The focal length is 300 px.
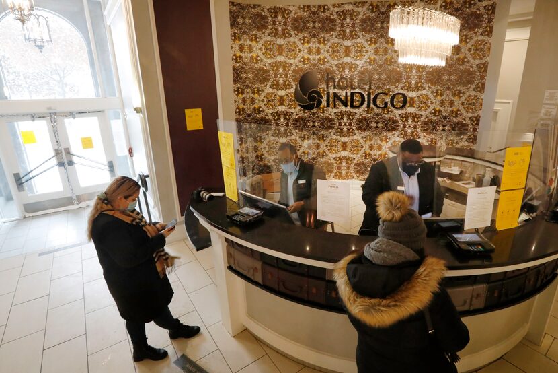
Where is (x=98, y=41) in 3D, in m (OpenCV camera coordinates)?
(-3.21, -2.58, 5.41)

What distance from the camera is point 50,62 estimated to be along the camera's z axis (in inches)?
200

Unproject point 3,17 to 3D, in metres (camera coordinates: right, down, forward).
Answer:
(-4.22, -2.58, 4.65)

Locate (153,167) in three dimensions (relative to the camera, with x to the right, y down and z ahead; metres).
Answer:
(-1.53, -0.23, 3.72)

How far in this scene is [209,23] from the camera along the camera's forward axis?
364 centimetres

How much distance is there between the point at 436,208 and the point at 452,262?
530mm

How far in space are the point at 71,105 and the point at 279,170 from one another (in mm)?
4854

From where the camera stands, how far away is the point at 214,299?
115 inches

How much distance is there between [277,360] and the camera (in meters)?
2.21

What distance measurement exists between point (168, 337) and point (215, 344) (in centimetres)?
42

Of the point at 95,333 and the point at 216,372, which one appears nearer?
the point at 216,372

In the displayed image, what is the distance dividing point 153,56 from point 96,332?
282cm

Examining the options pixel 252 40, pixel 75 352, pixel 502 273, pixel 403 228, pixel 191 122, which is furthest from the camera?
pixel 252 40

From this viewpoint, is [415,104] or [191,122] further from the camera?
[415,104]

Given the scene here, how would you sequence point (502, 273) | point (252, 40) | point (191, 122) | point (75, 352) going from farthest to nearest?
point (252, 40) > point (191, 122) > point (75, 352) > point (502, 273)

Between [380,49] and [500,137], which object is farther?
[380,49]

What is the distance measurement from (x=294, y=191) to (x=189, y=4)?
2721 millimetres

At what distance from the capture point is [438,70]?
4.87 meters

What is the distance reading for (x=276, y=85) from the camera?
5059 millimetres

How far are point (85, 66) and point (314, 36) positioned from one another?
405 cm

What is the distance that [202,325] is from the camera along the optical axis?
259 centimetres

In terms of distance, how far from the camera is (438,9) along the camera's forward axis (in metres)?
4.60

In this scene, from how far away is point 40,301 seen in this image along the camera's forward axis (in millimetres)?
3008
